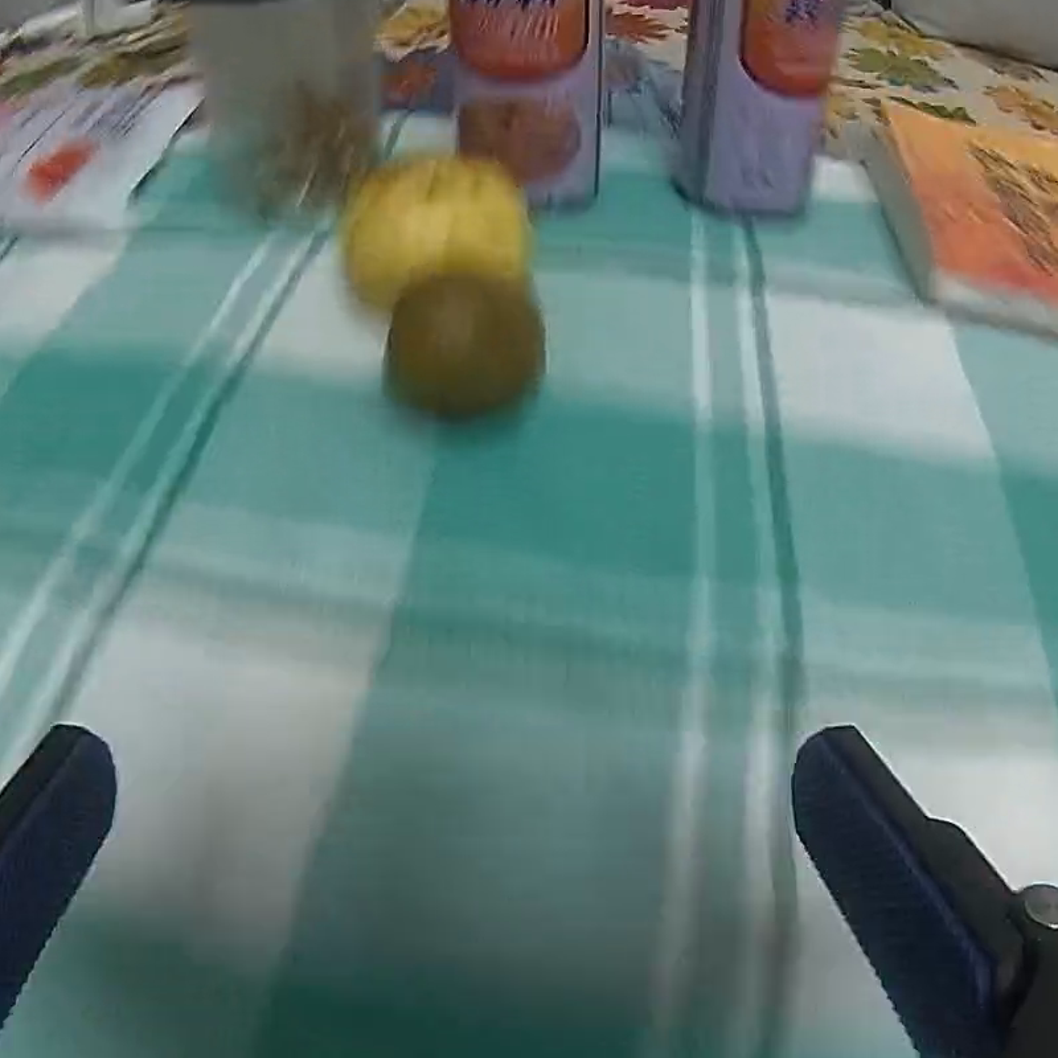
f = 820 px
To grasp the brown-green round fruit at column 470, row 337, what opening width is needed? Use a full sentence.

Measured across, the brown-green round fruit at column 470, row 337 comes to 1.7 in.

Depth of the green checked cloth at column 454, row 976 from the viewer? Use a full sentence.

Judging by eye, the green checked cloth at column 454, row 976 is 5.5 in from the camera.

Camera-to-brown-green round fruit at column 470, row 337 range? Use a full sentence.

The camera's distance to the brown-green round fruit at column 470, row 337 comes out to 8.5 in.

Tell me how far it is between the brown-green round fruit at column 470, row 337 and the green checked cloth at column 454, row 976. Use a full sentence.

In the real scene, the brown-green round fruit at column 470, row 337 and the green checked cloth at column 454, row 976 are separated by 6.1 in, point to point.

